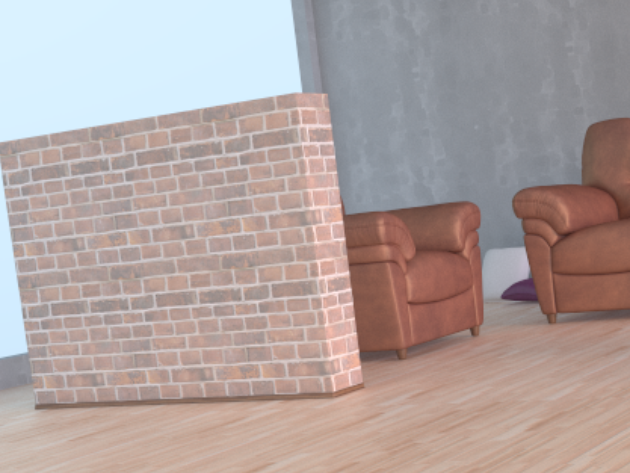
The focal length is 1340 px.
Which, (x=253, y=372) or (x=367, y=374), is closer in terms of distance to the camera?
(x=253, y=372)

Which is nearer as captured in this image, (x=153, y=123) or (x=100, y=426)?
(x=100, y=426)

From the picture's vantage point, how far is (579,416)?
143 inches

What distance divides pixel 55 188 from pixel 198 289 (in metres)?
0.76

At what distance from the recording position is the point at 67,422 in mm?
4914

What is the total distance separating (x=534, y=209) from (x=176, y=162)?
6.56 feet

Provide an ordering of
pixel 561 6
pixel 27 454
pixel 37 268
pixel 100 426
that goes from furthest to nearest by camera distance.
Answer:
pixel 561 6 → pixel 37 268 → pixel 100 426 → pixel 27 454

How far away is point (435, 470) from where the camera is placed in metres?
3.15

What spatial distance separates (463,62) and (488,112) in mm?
352

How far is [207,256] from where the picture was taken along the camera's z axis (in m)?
4.91

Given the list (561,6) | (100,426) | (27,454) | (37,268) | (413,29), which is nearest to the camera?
(27,454)

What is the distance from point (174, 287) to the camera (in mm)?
5009

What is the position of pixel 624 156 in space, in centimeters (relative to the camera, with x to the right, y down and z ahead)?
(157, -41, 673)

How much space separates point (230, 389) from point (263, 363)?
0.19 m

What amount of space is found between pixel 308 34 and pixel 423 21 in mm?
810

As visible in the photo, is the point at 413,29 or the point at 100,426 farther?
the point at 413,29

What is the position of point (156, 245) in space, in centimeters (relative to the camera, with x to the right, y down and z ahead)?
(-58, 4, 504)

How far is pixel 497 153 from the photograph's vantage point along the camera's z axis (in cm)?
825

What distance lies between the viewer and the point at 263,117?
15.5 ft

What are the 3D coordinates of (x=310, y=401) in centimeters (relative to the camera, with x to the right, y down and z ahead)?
(-2, 57, 465)

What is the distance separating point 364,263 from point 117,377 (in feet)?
3.61

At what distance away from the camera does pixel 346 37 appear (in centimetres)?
878

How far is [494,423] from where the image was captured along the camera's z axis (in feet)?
12.1
